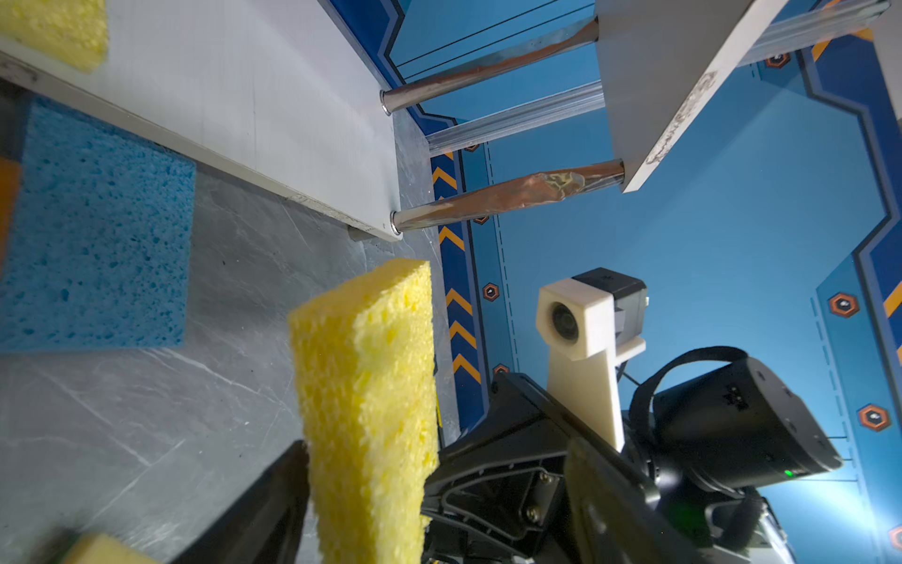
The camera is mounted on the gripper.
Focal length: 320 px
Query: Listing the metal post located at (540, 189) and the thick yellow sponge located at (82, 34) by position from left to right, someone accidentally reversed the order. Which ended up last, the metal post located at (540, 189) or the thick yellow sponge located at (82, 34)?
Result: the thick yellow sponge
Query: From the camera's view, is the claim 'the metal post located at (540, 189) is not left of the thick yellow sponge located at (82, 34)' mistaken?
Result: no
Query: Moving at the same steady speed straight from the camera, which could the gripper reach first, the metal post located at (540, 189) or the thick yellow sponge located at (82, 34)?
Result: the thick yellow sponge
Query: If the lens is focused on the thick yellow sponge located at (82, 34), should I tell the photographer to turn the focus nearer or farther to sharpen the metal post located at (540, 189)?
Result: farther
